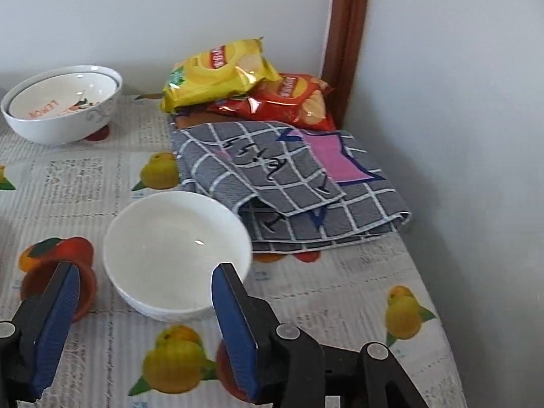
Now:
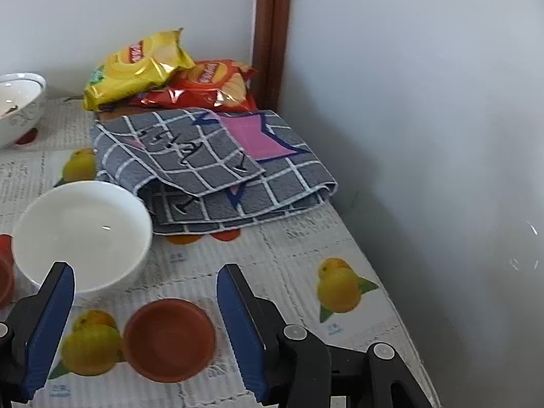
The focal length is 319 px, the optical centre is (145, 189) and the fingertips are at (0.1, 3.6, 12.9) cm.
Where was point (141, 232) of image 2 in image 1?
[237, 250]
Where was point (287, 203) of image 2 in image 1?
[365, 229]
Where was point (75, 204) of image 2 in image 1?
[166, 215]
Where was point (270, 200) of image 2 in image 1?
[350, 224]
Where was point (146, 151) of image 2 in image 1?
[233, 163]
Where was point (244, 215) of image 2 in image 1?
[326, 237]
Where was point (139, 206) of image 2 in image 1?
[237, 223]
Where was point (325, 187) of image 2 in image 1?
[400, 216]
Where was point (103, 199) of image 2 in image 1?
[196, 212]
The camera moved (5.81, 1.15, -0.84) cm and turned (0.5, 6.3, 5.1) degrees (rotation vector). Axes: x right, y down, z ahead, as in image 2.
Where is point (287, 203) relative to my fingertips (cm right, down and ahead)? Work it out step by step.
Match in image 1: (365, 229)
Lens distortion: too large to triangulate
Depth by eye ~ 31.5 cm
Right of the camera ~ 15.0 cm
Down from the camera ~ 1.5 cm
Offset = (right, down, depth) - fingertips = (15.0, 1.5, 31.5) - (0.1, 3.6, 12.9) = (14.9, -2.1, 18.6) cm
Would closing now pinch that exact spot? no
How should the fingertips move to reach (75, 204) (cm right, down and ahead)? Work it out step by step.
Match in image 1: (166, 215)
Lens distortion: small
With the camera's turn undone = (166, 215) rotated by (-0.5, -6.3, -5.1) degrees = (133, 217)
Parallax in x = 133 - 75 = 58 px
Pixels from centre = 133 - 145 = -12 px
Depth = (focal length * move right - pixels from centre * move ahead) / parallax = (319 * 5.81 - (-12) * (-0.84)) / 58 = (1853.39 - 10.08) / 58 = 1843.31 / 58 = 31.8 cm
Right of the camera = (x - centre x) * depth / focal length = (75 - 145) * 31.8 / 319 = -7.0 cm
Down from the camera = (y - centre y) * depth / focal length = (204 - 189) * 31.8 / 319 = 1.5 cm
Offset = (right, down, depth) - fingertips = (-7.0, 1.5, 31.8) - (0.1, 3.6, 12.9) = (-7.1, -2.1, 18.9) cm
Would closing now pinch that exact spot? no
